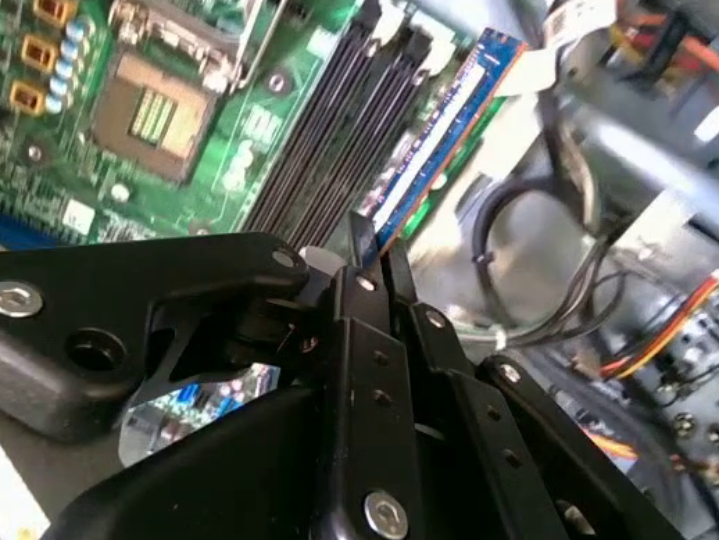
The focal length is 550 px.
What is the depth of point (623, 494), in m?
0.091
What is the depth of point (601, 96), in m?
0.215
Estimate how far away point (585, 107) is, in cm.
18.1
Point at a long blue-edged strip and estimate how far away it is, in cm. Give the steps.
Location: (472, 90)
Opposite edges: (425, 129), (457, 149)
Size in pixels = √((457 − 425)² + (149 − 129)²) = 38 px
Real size ≈ 1.0 cm
Depth = focal length × real size / size in pixels = 550 × 1.0 / 38 = 14.5 cm
